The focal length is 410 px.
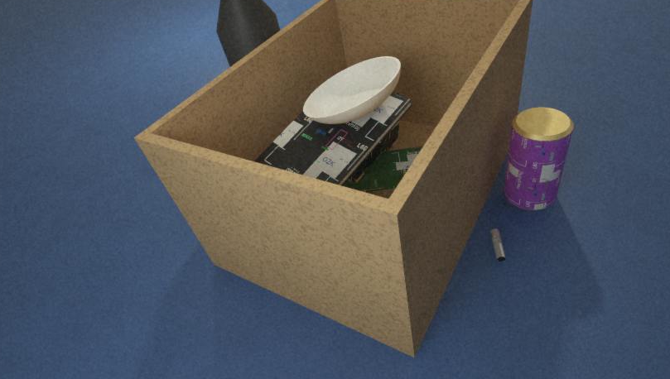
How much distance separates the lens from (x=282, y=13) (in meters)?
1.276

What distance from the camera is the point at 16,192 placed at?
80.9cm

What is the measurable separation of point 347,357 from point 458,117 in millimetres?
276

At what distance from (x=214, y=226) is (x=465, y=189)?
11.27 inches

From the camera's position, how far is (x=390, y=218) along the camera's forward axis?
29.3 centimetres

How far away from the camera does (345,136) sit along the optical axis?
520 mm

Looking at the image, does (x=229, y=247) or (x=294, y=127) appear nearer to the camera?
(x=229, y=247)

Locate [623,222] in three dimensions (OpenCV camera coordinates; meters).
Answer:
(0.355, 0.040, 0.505)

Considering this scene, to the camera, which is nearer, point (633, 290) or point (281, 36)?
point (633, 290)

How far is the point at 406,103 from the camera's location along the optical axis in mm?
521

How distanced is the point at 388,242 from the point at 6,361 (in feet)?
1.745

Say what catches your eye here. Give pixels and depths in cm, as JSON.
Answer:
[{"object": "battery", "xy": [498, 245], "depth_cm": 50.2}, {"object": "can", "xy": [537, 157], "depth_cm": 48.2}, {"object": "bowl", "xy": [354, 91], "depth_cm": 55.6}]

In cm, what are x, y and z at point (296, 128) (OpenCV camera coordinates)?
(-5.2, -8.1, 55.3)

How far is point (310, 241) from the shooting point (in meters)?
0.379

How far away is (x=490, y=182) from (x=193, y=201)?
15.32 inches

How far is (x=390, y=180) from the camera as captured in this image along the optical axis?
1.990ft

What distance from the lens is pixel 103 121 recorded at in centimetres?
96.3

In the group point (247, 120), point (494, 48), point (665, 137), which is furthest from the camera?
point (665, 137)
